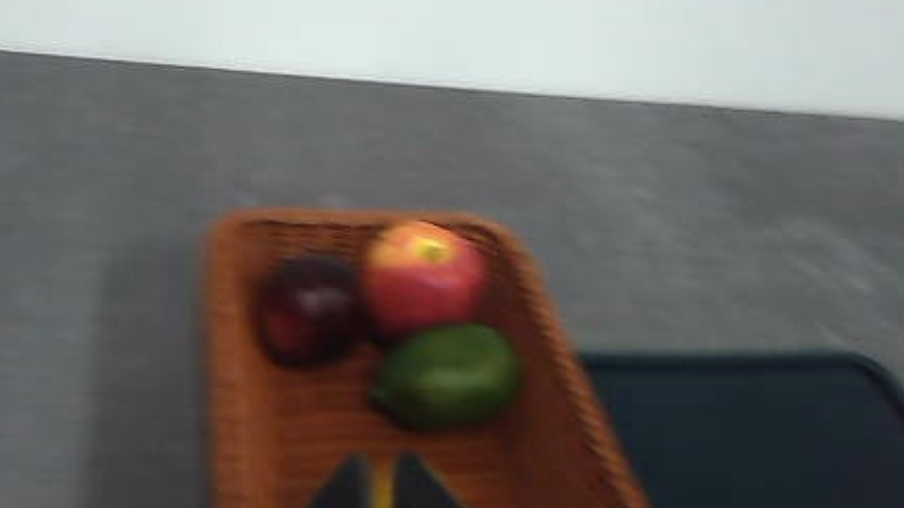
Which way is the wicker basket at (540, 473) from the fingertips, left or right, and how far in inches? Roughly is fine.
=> right: 3
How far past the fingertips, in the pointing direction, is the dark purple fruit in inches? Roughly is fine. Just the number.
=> 14
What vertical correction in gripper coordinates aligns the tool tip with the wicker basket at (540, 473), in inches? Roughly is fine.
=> down: 8
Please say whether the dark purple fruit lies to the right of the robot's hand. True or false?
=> false
